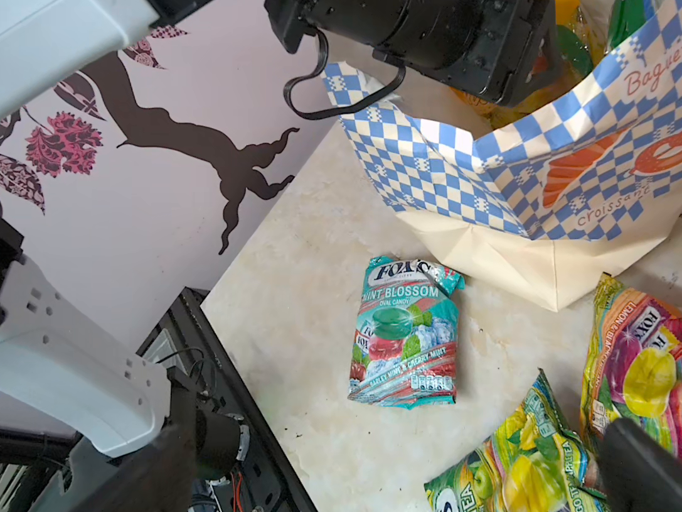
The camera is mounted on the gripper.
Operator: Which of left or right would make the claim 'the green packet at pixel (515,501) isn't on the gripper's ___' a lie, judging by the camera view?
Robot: right
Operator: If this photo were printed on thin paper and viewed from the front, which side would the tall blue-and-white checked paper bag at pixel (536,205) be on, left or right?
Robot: right
